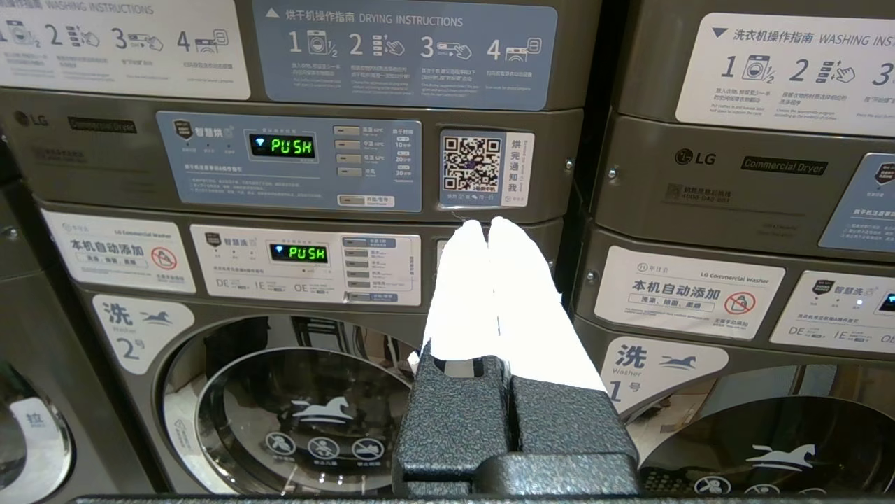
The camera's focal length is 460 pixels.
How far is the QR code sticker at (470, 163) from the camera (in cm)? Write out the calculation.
Actual span ~ 6.2 cm
Edge pixels: (442, 162), (500, 165)
Apparent span = sqrt((500 - 442)**2 + (165 - 162)**2) = 58 px
Depth = focal length * actual span / apparent span = 460 * 6.2 / 58 = 49.2 cm
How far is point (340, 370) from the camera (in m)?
0.681
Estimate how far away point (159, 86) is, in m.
0.460
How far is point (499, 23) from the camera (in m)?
0.421
